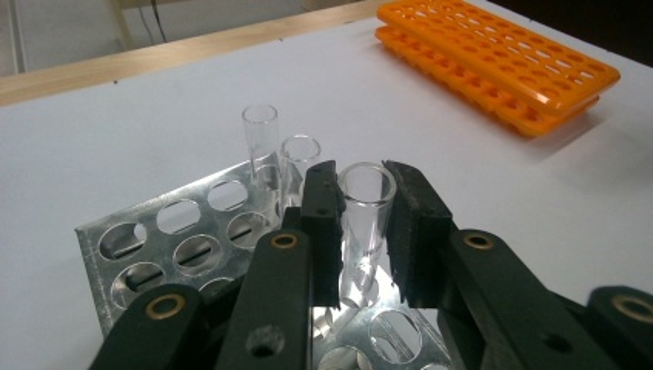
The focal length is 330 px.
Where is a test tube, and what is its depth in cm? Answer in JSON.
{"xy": [259, 114], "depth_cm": 14.1}
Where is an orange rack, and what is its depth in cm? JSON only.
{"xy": [529, 80], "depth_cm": 31.2}
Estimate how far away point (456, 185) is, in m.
0.275
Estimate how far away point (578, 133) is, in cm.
33.6
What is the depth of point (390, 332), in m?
0.119
